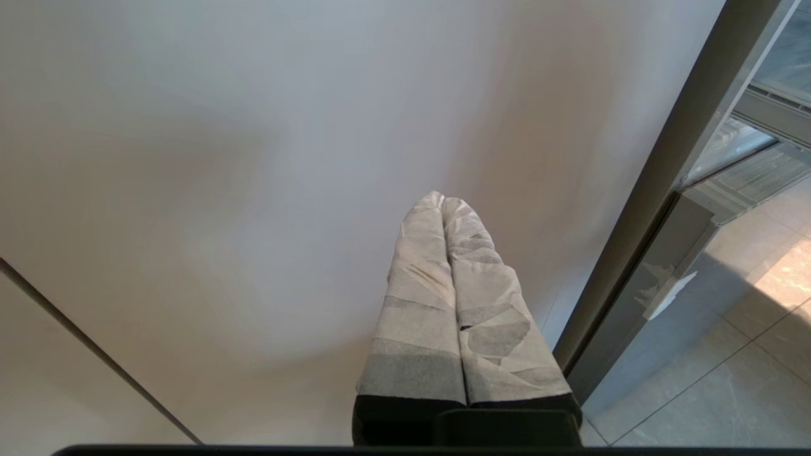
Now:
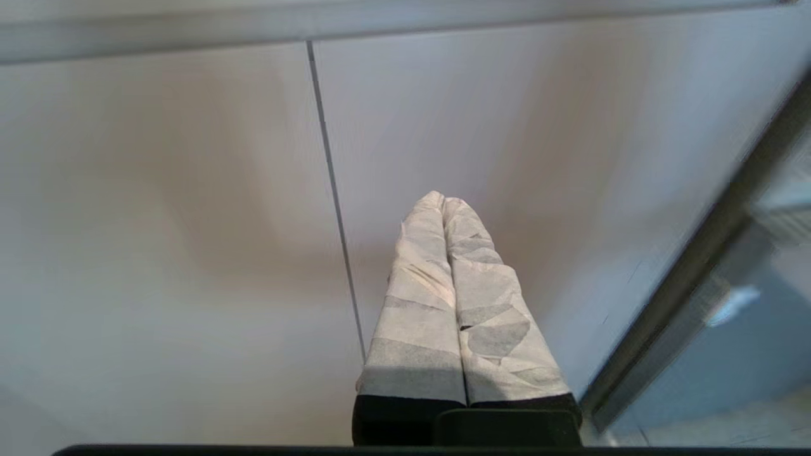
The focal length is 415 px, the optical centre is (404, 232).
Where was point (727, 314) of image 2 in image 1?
[665, 304]
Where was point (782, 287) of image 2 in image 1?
[715, 262]
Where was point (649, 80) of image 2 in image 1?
[554, 33]
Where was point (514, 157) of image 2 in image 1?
[384, 178]
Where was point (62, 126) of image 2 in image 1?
out of view
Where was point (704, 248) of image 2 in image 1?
[629, 235]
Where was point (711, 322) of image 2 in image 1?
[651, 316]
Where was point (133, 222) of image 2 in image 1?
out of view
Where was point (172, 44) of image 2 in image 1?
out of view
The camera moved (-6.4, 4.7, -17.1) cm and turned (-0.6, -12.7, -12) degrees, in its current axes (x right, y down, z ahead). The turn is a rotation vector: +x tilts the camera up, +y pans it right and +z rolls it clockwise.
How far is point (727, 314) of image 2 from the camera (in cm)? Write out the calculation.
Match in image 1: (665, 304)
Lens distortion: small
Without the rotation = (665, 304) rotated by (0.6, 12.7, 12) degrees = (789, 386)
Disparity in y = 386 - 314 = 72 px
Pixels from centre = 386 - 232 = 154 px
Depth = (focal length × move down - pixels from centre × move ahead) / disparity = (415 × 4.7 - 154 × (-17.1)) / 72 = (1950.5 - (-2633.4)) / 72 = 4583.9 / 72 = 63.7 cm
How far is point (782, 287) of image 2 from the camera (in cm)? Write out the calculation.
Match in image 1: (715, 262)
Lens distortion: small
Without the rotation = (715, 262) rotated by (0.6, 12.7, 12) degrees = (872, 354)
Disparity in x = 872 - 782 = 90 px
Pixels from centre = 872 - 404 = 468 px
Depth = (focal length × move right - pixels from centre × move ahead) / disparity = (415 × (-6.4) - 468 × (-17.1)) / 90 = (-2656 - (-8002.8)) / 90 = 5346.8 / 90 = 59.4 cm
